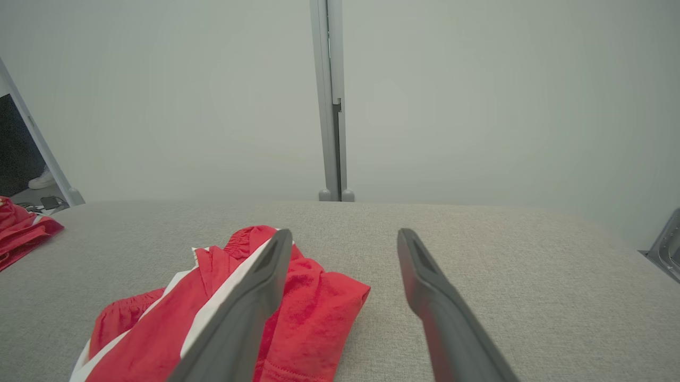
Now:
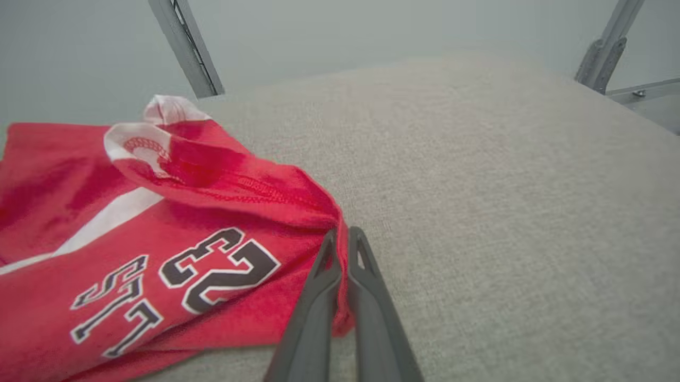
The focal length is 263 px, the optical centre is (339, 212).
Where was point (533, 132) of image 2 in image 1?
[598, 298]
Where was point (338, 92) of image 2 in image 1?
[454, 229]
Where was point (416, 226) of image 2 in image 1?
[512, 342]
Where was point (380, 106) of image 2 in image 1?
[486, 249]
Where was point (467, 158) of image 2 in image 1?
[548, 306]
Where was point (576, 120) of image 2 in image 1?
[633, 296]
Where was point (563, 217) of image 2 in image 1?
[608, 363]
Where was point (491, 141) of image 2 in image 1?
[566, 298]
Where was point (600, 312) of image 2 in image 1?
out of view
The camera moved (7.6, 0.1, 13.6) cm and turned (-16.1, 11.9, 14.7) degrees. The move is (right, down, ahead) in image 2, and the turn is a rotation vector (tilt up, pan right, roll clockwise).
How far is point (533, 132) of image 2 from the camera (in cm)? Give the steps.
Match in image 1: (598, 298)
Lens distortion: too large to triangulate
Estimated depth ≈ 18.6 cm
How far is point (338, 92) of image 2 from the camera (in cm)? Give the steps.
Match in image 1: (454, 229)
Lens distortion: small
With the camera's turn undone = (454, 229) rotated by (16.1, -11.9, -14.7) degrees = (388, 134)
Disparity in x = 388 − 338 = 50 px
Pixels from centre = 388 − 339 = 49 px
Depth = (focal length × move right − pixels from centre × move ahead) / disparity = (263 × 7.6 − 49 × 13.6) / 50 = (1998.8 − 666.4) / 50 = 1332.4 / 50 = 26.6 cm
